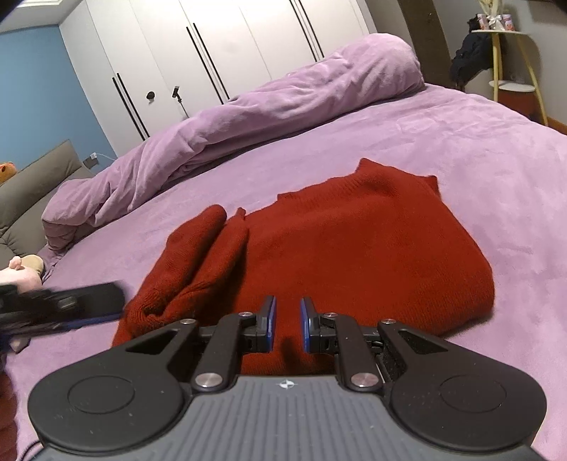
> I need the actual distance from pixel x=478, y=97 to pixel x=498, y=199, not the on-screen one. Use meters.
0.442 meters.
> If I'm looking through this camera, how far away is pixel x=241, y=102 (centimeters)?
70.6 centimeters.
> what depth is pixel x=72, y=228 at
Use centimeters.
86.8 centimeters.
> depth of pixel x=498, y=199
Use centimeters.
21.5 centimeters.
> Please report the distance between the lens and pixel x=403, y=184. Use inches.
9.4 inches.
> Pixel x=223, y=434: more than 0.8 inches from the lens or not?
Yes.
